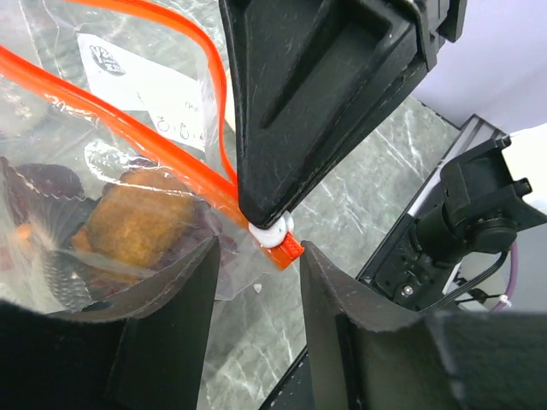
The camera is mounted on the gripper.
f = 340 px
Operator: Find out if point (x=480, y=202) is farther than 0.6 m from the camera
Robot: nope
Operator: Find out if point (x=333, y=18) is farther than 0.05 m from the camera
Robot: yep
Operator: Find out if point (x=366, y=146) is farther than 0.3 m from the camera
Robot: yep
Operator: Find out if point (x=244, y=131) is farther than 0.26 m from the camera
Robot: nope
Operator: Find out if point (x=160, y=340) is farther than 0.06 m from the camera
Robot: yep
Operator: Find out if point (x=420, y=28) is farther than 0.2 m from the camera
Robot: nope
Operator: What's the camera's distance to point (x=227, y=337) in metres?
Robot: It's roughly 0.314 m from the lens.
